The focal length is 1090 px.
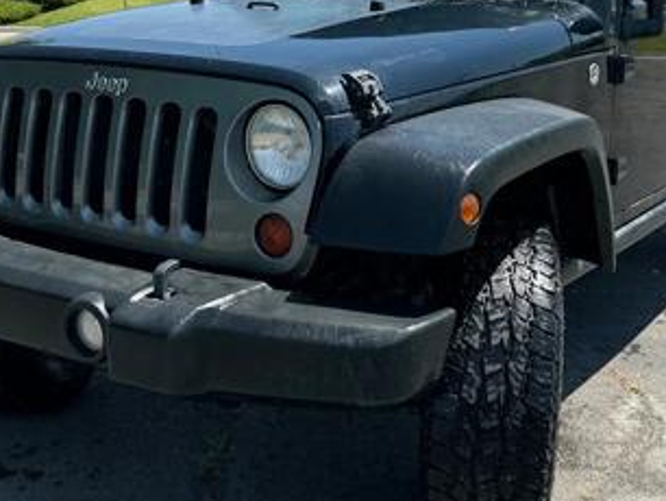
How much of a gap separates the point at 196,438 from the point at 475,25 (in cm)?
162

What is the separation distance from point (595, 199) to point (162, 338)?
1.33 m

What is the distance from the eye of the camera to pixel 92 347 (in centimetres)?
248

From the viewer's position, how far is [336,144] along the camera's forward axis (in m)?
2.45

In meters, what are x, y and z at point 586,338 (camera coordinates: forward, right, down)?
(4.49, 1.04, 0.36)

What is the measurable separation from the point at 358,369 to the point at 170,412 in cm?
172

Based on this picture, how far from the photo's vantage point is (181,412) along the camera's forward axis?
385 cm

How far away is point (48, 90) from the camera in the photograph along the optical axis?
9.50 ft

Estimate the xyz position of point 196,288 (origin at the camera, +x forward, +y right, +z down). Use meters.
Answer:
(2.44, -0.30, 0.08)

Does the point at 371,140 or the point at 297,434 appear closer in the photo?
the point at 371,140

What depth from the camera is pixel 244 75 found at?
252 centimetres

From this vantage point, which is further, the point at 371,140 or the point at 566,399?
the point at 566,399

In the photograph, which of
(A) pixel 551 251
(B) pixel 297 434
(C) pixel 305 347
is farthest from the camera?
(B) pixel 297 434

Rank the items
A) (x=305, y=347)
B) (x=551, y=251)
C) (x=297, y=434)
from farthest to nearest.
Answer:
1. (x=297, y=434)
2. (x=551, y=251)
3. (x=305, y=347)

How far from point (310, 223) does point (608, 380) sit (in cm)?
202

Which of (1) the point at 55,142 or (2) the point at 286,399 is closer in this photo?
(2) the point at 286,399

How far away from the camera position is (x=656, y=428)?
370 centimetres

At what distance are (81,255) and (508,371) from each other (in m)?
1.14

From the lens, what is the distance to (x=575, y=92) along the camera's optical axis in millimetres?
3265

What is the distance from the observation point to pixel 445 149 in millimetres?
2392

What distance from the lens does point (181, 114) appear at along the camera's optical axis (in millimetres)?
2614

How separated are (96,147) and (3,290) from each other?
0.43 m

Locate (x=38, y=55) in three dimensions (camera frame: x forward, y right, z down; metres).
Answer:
(2.92, -0.79, -0.52)
